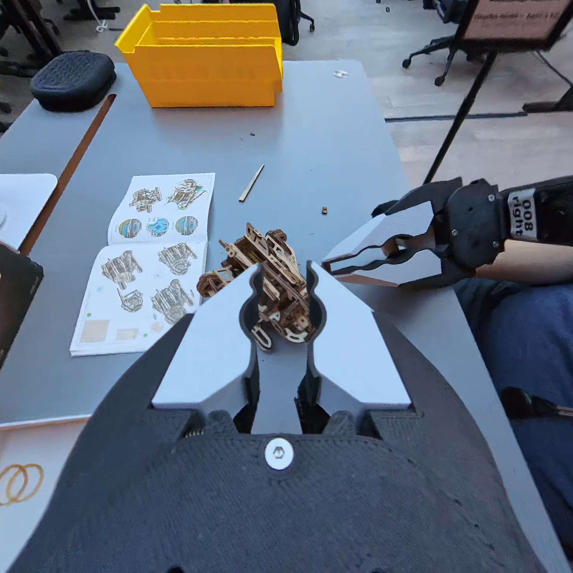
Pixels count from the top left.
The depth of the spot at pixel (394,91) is 199 cm.
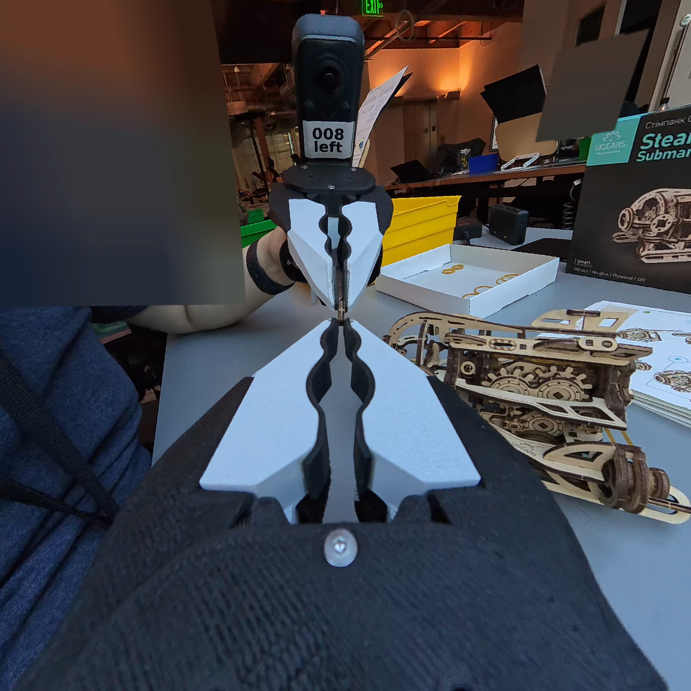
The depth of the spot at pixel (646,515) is 14 cm.
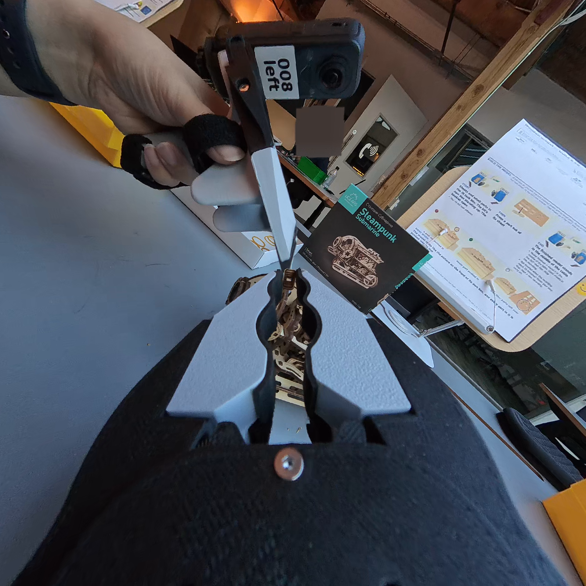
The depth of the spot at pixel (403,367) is 8 cm.
